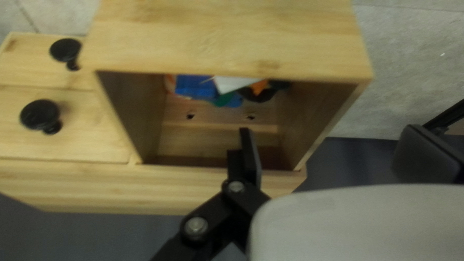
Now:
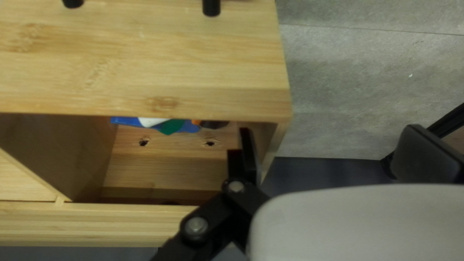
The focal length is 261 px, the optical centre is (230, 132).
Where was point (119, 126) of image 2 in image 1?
[168, 100]
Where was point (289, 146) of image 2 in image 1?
hidden
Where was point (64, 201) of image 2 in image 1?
[136, 162]
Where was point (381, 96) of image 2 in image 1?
[411, 74]
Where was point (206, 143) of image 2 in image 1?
[248, 117]
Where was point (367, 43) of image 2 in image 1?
[407, 22]
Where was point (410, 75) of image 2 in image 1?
[442, 54]
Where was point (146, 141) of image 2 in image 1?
[192, 115]
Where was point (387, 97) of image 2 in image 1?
[416, 76]
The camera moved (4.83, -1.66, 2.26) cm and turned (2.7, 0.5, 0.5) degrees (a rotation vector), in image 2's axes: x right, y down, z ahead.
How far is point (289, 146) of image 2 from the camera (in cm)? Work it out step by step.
Same point in image 1: hidden, so can't triangulate
Depth: about 48.7 cm
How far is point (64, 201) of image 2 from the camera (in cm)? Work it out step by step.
Same point in image 1: (136, 162)
Lens distortion: small
Corrected for the turn = (136, 162) rotated by (-2.7, -0.5, -0.5) degrees = (133, 175)
Parallax in x = 133 - 64 = 69 px
Pixels from centre = 133 - 230 = -97 px
Depth = (focal length * move right - pixels from centre * move ahead) / parallax = (261 * 4.83 - (-97) * 2.26) / 69 = (1260.63 - (-219.22)) / 69 = 1479.85 / 69 = 21.4 cm
